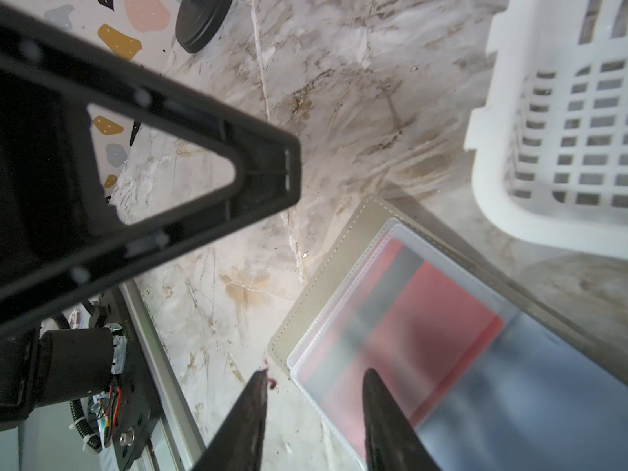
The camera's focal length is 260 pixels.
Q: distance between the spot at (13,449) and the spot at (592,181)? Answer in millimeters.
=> 792
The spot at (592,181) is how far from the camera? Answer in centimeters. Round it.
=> 10
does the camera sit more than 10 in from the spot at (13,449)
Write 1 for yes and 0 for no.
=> 1
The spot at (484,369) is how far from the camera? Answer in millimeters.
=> 105
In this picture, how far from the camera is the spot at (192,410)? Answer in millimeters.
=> 215
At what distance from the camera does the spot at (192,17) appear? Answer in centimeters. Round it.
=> 33
